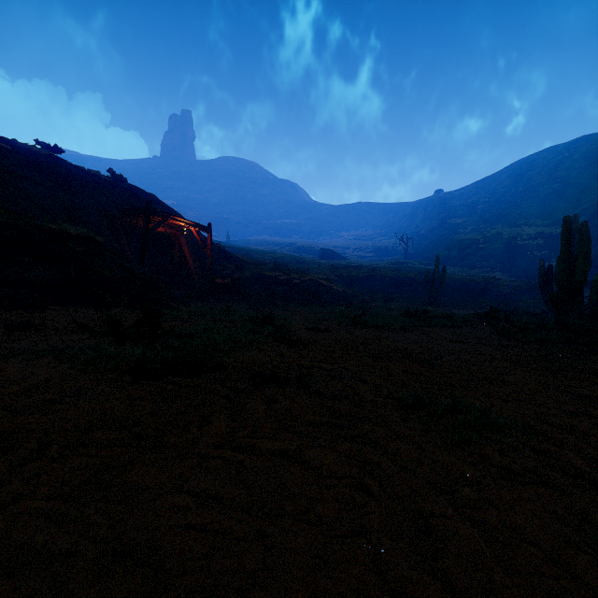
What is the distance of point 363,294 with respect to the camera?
27.0 m

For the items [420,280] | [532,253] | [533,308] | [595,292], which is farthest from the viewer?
[532,253]

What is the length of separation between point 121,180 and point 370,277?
24.0 metres

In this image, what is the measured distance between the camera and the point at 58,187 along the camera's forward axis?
14242 mm

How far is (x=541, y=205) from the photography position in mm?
64938

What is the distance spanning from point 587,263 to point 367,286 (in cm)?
2195

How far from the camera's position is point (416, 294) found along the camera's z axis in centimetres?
3025

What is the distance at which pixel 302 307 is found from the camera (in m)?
16.2

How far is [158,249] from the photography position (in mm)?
20969

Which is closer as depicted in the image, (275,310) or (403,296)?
(275,310)

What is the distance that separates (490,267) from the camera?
47531 millimetres

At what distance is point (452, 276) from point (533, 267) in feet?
56.1

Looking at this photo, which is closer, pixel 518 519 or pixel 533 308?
pixel 518 519

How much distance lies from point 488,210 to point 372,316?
75.9 m

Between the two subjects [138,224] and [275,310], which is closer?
[275,310]

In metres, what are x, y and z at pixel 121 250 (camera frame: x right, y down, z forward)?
(-9.01, -2.45, 15.22)

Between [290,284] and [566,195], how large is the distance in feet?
240

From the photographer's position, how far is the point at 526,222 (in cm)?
6047

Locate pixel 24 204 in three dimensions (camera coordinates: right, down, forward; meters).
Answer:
(-10.79, -3.73, 11.77)

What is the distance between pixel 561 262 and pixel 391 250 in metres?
68.8

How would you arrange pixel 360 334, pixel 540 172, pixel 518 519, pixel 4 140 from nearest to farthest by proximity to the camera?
pixel 518 519
pixel 360 334
pixel 4 140
pixel 540 172

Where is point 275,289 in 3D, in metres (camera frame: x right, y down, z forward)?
(-1.59, -0.66, 20.00)

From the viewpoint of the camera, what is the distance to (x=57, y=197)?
1388 centimetres
